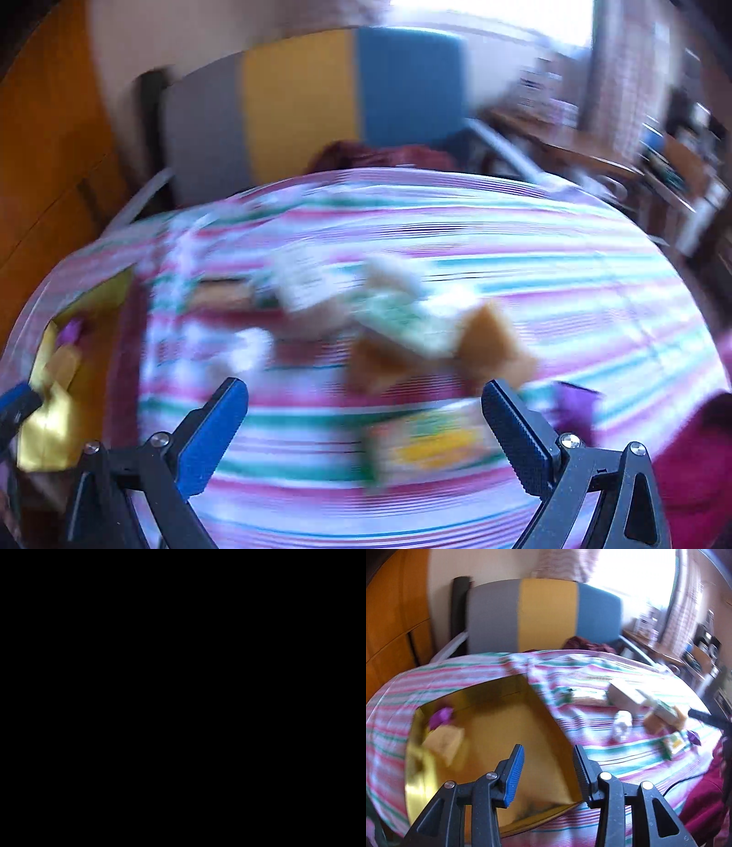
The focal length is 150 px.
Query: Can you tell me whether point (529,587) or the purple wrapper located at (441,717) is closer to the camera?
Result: The purple wrapper located at (441,717).
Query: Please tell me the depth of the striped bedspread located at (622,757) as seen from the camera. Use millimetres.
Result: 238mm.
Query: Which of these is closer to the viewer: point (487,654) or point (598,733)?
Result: Point (598,733).
